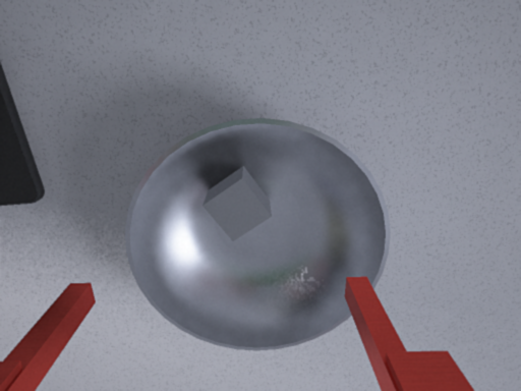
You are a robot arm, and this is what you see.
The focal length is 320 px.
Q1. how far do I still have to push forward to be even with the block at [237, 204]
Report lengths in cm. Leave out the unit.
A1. 8.2

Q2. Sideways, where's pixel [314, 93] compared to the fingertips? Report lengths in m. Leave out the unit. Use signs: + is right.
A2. 0.057

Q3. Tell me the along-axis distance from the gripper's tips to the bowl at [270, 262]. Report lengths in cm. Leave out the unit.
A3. 11.1

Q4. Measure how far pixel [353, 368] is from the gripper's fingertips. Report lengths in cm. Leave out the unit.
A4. 24.6

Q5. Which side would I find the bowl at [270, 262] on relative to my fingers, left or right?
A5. right

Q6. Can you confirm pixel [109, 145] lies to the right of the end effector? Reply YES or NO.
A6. NO

